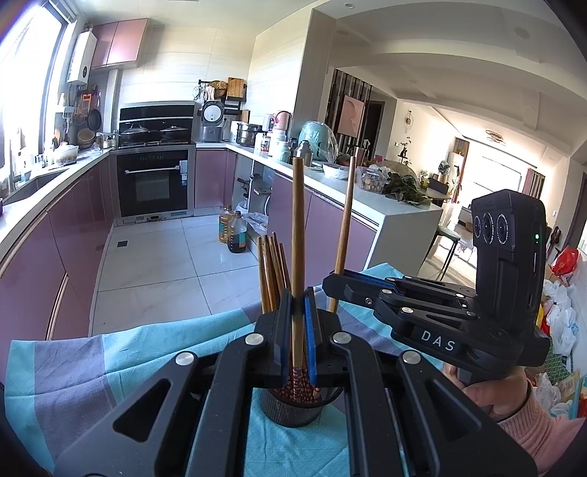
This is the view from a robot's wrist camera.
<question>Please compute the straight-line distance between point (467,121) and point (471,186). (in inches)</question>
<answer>It comes to 59.3 inches.</answer>
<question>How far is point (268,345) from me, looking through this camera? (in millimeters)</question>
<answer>Depth: 75 millimeters.</answer>
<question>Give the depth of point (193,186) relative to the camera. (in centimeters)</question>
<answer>It's roughly 201.8 centimeters from the lens.</answer>
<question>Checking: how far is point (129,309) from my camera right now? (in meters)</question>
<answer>About 1.009 meters from the camera.</answer>
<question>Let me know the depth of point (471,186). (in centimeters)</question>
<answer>391.5 centimeters, roughly.</answer>
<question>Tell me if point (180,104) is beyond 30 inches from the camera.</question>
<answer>yes</answer>
